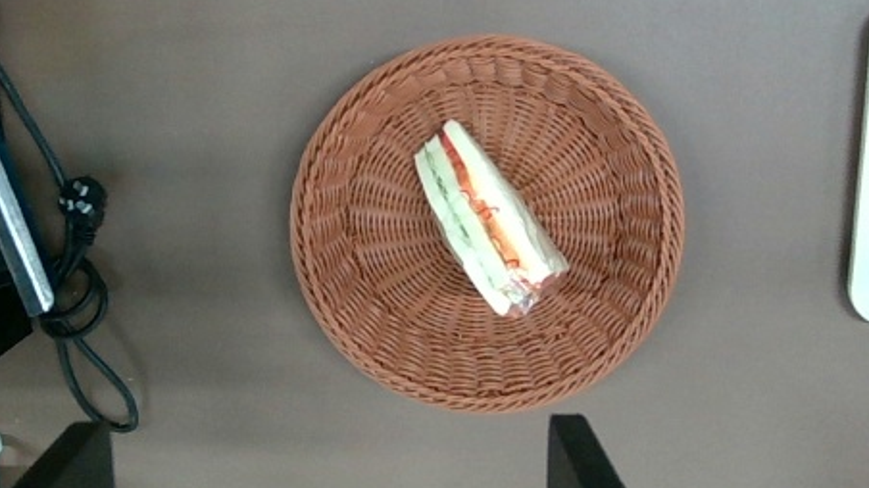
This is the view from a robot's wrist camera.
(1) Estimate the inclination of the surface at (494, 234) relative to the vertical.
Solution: 48 deg.
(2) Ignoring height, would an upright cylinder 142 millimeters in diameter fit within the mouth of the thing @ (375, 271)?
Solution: Yes.
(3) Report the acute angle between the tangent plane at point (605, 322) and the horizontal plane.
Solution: 55 deg.
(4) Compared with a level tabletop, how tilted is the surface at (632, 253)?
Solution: 56 deg.
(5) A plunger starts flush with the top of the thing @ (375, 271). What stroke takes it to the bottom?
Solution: 44 millimeters.
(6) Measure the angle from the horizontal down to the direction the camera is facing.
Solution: 72 deg.
